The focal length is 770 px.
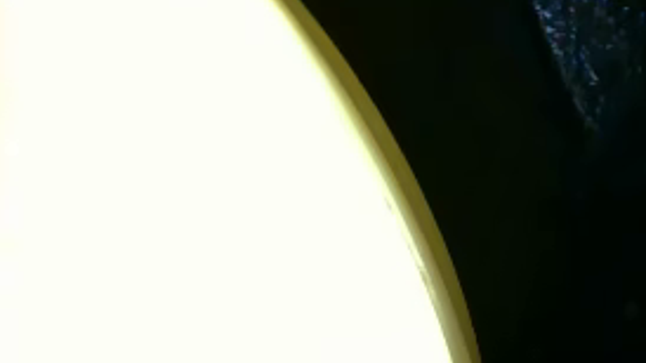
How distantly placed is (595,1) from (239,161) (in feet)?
0.157

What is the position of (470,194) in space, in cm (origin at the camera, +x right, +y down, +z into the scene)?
(1.7, 0.1, 8.7)

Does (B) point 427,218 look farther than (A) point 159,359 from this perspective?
No

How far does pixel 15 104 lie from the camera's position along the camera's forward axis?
0.116m

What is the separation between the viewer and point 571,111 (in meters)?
0.080

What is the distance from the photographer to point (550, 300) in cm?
8.6

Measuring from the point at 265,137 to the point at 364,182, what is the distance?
1.4cm

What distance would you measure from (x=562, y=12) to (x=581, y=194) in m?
0.020

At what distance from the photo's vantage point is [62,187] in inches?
4.56

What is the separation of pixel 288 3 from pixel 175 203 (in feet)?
0.107

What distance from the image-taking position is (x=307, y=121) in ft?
0.305

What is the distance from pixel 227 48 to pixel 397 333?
0.040 meters

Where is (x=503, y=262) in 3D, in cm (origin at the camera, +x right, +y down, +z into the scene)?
(2.1, 1.0, 8.7)

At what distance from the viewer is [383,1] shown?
0.282 ft

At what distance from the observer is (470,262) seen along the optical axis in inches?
3.50

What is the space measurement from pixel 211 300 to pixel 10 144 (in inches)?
1.45

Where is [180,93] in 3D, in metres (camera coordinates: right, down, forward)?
(-0.017, -0.011, 0.102)

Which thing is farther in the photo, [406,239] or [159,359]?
[159,359]

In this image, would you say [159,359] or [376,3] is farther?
[159,359]

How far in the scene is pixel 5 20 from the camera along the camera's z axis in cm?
11.2

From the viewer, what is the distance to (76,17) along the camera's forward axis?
107 mm
